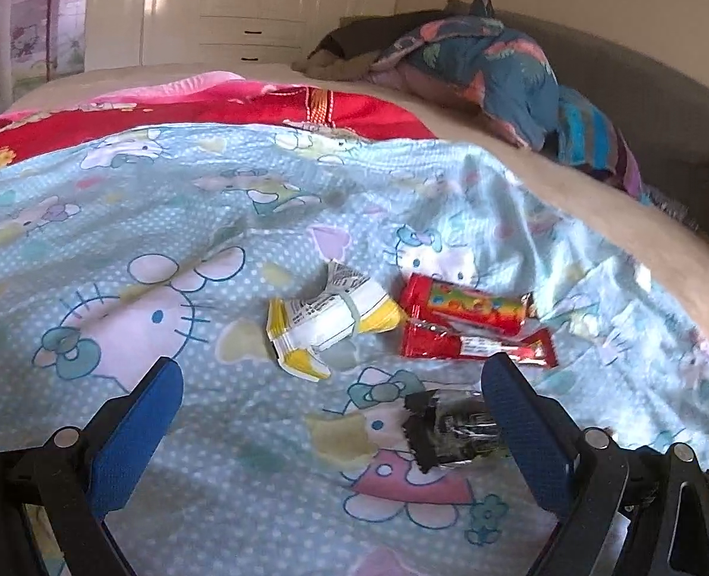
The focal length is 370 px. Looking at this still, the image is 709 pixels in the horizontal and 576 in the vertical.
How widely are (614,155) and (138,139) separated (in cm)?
123.3

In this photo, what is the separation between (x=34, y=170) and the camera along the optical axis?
10.48 inches

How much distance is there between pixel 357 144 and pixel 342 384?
0.364m

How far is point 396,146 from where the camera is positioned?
498 millimetres

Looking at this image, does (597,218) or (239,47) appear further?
(239,47)

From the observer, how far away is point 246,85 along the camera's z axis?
0.643 metres

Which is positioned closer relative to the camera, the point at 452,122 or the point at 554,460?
the point at 554,460

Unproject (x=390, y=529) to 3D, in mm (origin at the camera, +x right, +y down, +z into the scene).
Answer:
(17, 104, 131)

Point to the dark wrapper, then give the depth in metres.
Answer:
(453, 428), 0.170 metres

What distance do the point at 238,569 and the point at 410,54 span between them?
61.12 inches

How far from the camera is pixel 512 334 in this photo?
0.812ft

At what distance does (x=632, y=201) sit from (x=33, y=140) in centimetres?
140.4

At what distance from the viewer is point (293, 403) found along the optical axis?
173mm

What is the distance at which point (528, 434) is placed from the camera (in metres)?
0.084

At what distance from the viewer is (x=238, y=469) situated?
0.461ft

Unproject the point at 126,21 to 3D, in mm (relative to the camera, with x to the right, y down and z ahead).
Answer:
(-1425, -1680, 1511)

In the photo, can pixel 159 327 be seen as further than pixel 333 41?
No

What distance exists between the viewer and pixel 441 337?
223 millimetres
